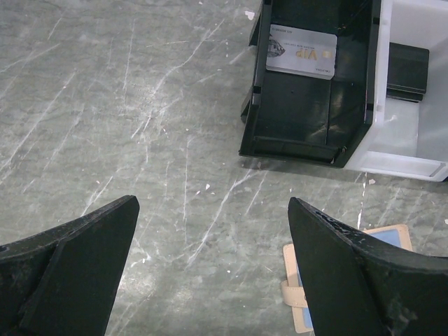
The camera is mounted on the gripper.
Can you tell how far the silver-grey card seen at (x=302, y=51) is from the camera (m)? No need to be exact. 0.33m
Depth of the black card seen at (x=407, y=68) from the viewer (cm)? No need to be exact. 34cm
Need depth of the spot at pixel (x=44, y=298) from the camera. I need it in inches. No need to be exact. 3in
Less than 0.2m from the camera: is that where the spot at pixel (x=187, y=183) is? nope
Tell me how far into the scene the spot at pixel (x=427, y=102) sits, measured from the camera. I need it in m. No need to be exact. 0.34m
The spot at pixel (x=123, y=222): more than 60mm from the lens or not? yep
